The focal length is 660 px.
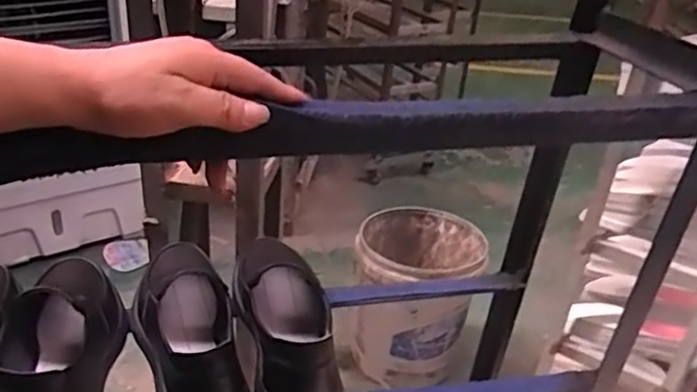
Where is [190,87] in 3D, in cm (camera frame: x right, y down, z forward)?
(-9.5, -6.5, 39.3)

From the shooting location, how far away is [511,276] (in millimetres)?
823

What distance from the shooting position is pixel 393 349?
1.539m

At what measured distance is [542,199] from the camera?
774 millimetres

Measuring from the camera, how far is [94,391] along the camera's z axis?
1.841ft

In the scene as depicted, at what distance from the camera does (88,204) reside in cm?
194.1

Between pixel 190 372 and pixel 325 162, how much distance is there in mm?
2152

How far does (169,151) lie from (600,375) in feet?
1.608

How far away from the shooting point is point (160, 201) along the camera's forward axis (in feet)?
4.076

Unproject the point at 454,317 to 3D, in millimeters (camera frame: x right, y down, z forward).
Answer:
(248, 289, 1560)

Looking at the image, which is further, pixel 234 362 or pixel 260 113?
pixel 234 362

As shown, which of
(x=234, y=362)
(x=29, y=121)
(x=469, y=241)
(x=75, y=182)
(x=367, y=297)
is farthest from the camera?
(x=75, y=182)

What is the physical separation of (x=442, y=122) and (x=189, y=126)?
17.6 cm

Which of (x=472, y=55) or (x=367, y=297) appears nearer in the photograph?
(x=472, y=55)

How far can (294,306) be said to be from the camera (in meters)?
0.723

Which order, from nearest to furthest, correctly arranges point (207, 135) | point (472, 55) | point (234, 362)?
point (207, 135) → point (234, 362) → point (472, 55)

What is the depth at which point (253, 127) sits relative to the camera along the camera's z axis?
1.413 feet

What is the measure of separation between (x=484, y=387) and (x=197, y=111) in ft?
1.350

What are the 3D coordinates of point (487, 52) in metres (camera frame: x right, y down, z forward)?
(0.134, -0.139, 0.672)

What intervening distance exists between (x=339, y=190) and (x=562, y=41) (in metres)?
1.956

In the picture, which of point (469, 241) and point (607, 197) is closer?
point (607, 197)

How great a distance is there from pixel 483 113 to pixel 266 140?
0.155m

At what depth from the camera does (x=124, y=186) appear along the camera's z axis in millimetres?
1991
